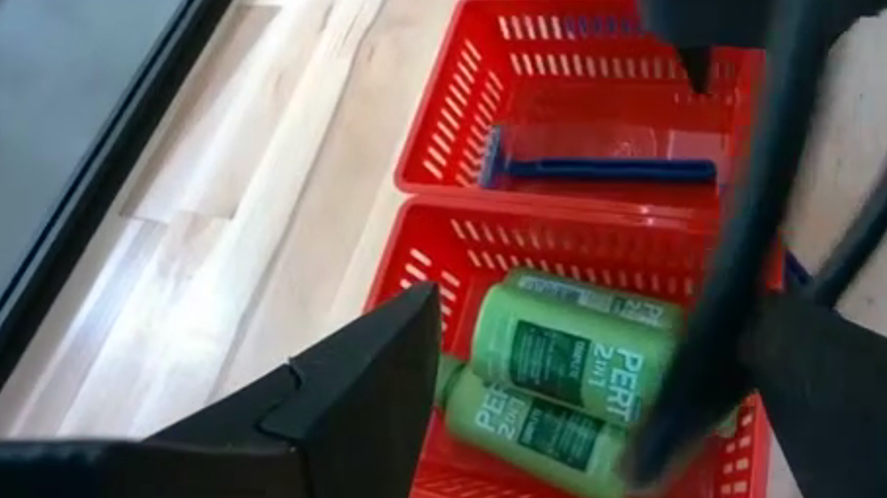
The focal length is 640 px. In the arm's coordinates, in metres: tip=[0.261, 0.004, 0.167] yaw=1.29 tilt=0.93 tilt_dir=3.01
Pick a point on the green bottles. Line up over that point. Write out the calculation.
Green bottles: at (561, 381)
Going straight down, the gripper lands at: (647, 472)
Offset right in the picture: about -0.026 m
Offset up in the picture: about 0.024 m
Picture right, in the arm's axes = (cos(yaw), sin(yaw)) = (cos(1.29), sin(1.29)) = (0.277, 0.961)
Picture up, in the arm's axes = (-sin(yaw), cos(yaw)) = (-0.961, 0.277)
Move = offset right * picture right + offset up * picture up = -0.026 * (0.277, 0.961) + 0.024 * (-0.961, 0.277) = (-0.030, -0.018) m
Target = tip + move = (0.261, 0.004) + (-0.030, -0.018) = (0.231, -0.014) m
Distance to move = sqrt((-0.030)^2 + (-0.018)^2) = 0.035 m
Lined up already (within 0.02 m)? 0.035 >= 0.02, so no
